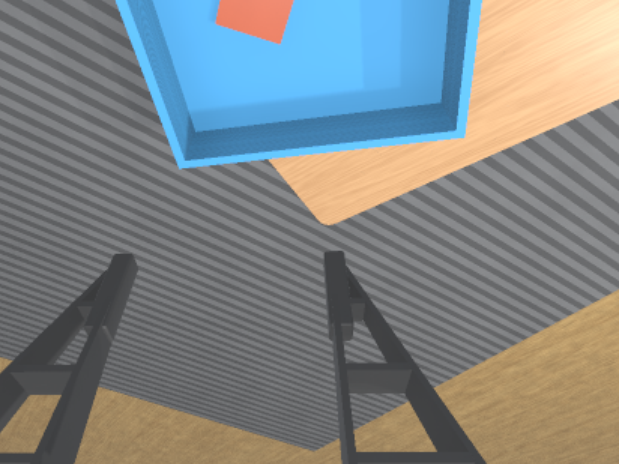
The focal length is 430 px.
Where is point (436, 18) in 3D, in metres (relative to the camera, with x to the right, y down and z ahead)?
(0.086, -0.148, 0.286)

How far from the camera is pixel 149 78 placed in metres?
0.269

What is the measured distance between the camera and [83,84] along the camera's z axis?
31.8cm

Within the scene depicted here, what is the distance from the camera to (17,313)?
0.530 meters

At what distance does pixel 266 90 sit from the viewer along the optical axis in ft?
1.053

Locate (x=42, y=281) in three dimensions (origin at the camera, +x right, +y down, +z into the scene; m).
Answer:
(-0.311, 0.056, 0.488)

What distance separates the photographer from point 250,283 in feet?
1.618

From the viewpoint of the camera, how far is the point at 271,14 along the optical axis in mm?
277

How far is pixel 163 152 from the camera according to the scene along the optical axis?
365 millimetres

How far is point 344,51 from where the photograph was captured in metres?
0.301

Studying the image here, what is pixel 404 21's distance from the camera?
0.287m

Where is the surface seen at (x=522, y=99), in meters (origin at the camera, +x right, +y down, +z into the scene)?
(0.164, -0.105, 0.336)
